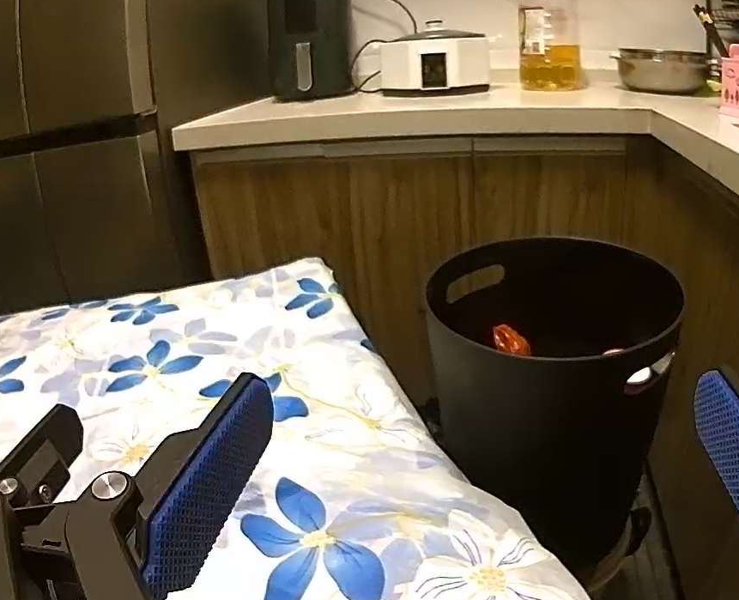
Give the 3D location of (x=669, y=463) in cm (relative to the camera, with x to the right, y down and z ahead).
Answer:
(52.8, 32.2, 81.4)

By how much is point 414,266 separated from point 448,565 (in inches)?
32.18

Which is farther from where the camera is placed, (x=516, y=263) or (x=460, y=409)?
(x=516, y=263)

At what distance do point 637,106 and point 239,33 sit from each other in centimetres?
103.3

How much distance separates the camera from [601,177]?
0.896 m

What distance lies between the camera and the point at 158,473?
0.090m

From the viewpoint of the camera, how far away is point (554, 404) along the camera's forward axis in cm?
34.7

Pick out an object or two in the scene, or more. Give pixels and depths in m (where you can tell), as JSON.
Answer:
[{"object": "steel bowl", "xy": [662, 69], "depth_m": 1.022}, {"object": "dark fridge", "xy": [87, 30], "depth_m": 0.855}, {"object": "black appliance", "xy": [310, 43], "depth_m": 1.185}, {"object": "white cooker", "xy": [436, 60], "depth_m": 1.074}, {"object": "black bin", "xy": [559, 348]}]

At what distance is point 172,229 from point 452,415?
0.850 meters

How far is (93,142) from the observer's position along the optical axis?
0.965 meters

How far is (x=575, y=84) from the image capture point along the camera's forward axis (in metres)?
1.119

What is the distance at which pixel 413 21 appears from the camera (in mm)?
1323

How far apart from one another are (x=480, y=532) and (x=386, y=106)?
0.880 metres

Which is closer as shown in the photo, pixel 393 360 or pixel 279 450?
pixel 279 450

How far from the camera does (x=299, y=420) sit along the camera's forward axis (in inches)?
16.58

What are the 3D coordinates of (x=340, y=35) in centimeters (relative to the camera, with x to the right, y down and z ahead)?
(-10.0, -67.1, 122.8)

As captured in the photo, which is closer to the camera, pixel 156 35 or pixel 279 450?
pixel 279 450

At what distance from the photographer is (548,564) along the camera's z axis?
0.281m
